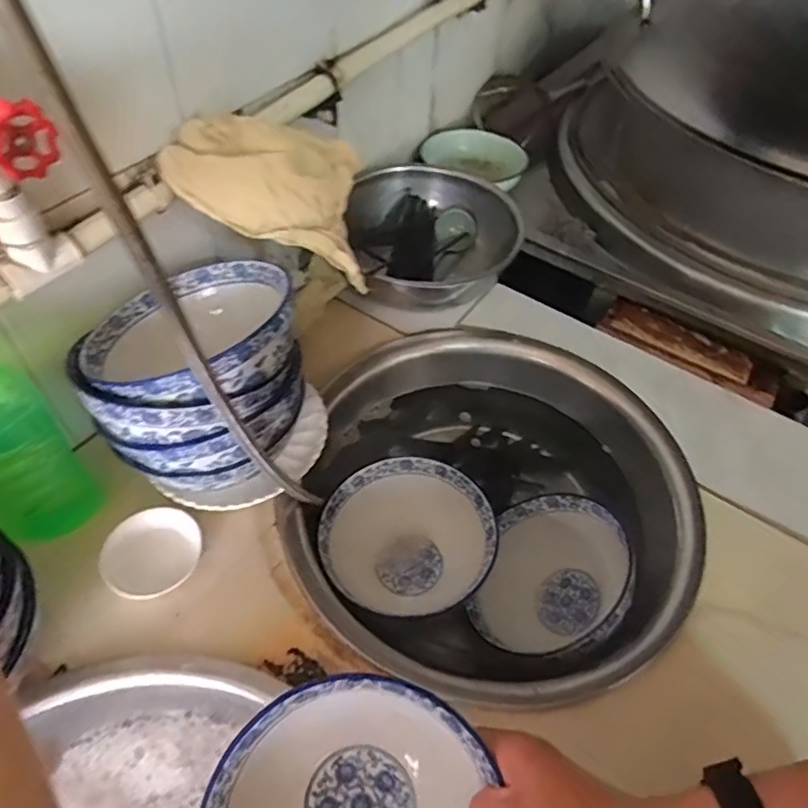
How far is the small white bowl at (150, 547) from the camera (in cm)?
60.0
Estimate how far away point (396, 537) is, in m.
0.678
